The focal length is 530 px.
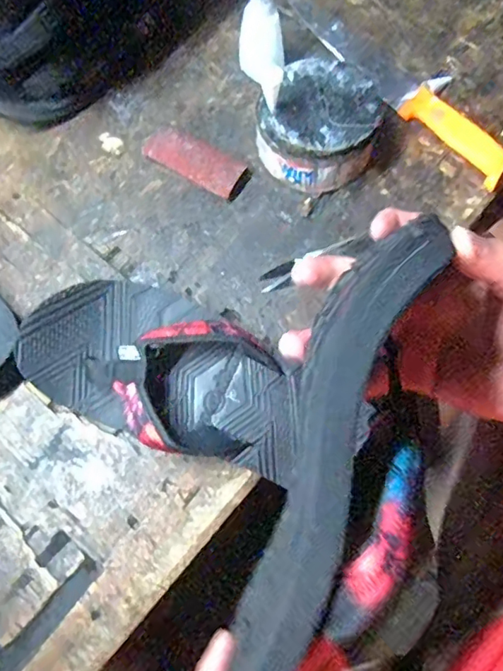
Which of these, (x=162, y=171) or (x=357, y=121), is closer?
(x=357, y=121)

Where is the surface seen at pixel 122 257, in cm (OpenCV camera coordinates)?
(-11.2, -6.9, 46.9)

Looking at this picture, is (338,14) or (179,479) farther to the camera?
(338,14)

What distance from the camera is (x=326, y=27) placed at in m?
0.528

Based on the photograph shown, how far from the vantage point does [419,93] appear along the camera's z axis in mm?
491

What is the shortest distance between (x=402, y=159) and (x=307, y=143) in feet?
0.362

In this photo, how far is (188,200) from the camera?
1.584ft

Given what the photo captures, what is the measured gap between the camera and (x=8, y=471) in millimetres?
421

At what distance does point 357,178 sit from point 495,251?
261 millimetres

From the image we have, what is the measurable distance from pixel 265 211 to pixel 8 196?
23.8 centimetres

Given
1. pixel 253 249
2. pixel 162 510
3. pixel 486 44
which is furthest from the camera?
pixel 486 44

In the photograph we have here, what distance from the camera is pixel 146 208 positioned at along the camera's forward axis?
0.485 metres

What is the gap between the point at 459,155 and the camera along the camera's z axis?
1.565 feet

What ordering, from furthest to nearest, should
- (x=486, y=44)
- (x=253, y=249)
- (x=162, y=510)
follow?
(x=486, y=44), (x=253, y=249), (x=162, y=510)

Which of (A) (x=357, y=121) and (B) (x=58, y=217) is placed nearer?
(A) (x=357, y=121)

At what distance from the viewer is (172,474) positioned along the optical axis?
41.1 centimetres

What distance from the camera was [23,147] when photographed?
508 millimetres

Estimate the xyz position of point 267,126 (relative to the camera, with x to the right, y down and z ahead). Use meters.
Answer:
(0.013, -0.171, 0.433)

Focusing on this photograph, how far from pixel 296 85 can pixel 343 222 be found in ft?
0.394

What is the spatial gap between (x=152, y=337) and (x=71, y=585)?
192 mm

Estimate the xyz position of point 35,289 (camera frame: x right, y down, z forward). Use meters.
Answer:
(-0.184, -0.040, 0.461)

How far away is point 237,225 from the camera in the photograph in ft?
1.549

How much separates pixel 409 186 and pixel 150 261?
0.241m
